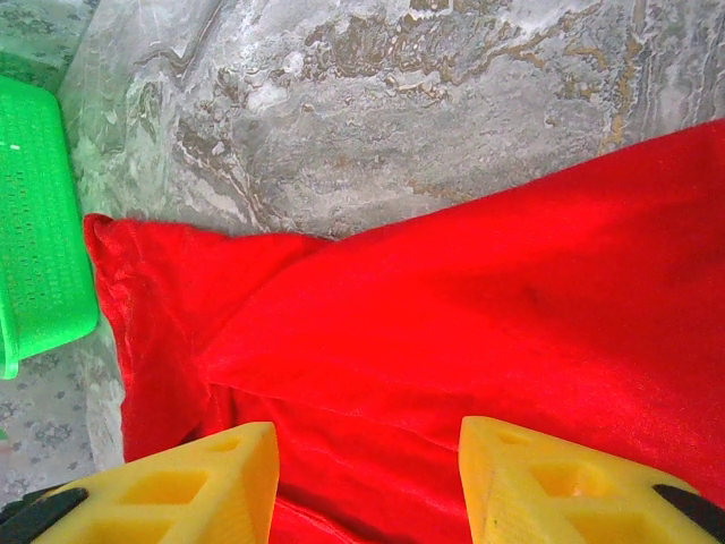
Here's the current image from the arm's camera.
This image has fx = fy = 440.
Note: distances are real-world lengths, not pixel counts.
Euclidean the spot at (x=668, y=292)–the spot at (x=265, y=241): 20.0 centimetres
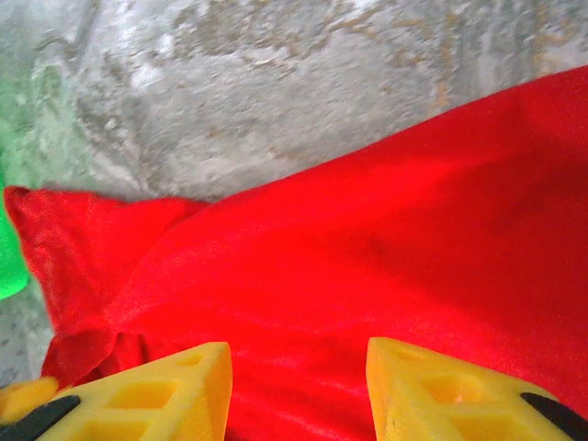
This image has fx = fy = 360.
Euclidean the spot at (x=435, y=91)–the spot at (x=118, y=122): 23.0 centimetres
